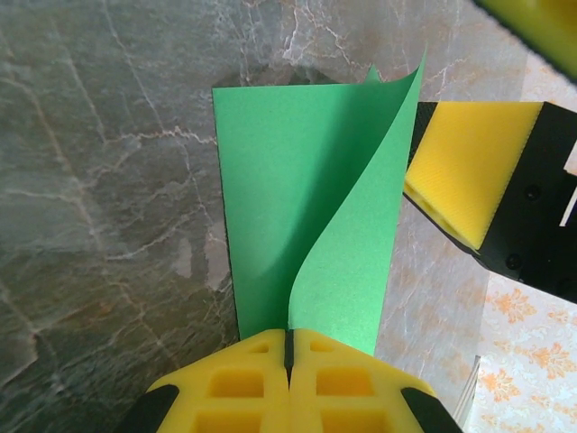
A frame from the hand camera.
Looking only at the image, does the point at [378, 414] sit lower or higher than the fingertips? lower
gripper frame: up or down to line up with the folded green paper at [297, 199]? up
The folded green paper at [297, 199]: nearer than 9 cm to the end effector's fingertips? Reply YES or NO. YES
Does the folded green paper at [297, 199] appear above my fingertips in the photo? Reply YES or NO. YES
